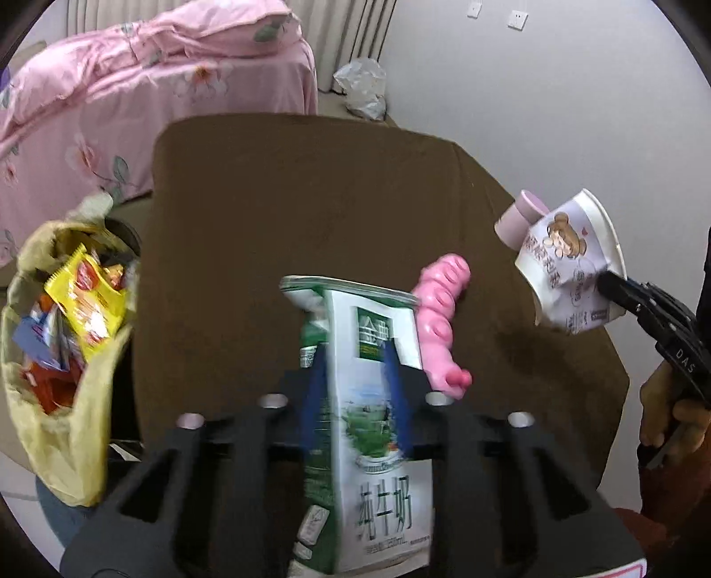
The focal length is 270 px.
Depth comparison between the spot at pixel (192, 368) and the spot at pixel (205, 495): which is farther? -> The spot at pixel (192, 368).
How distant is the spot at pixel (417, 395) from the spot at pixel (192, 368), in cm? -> Roughly 12.3 cm.
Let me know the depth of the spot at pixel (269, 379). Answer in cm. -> Roughly 14.2 cm.
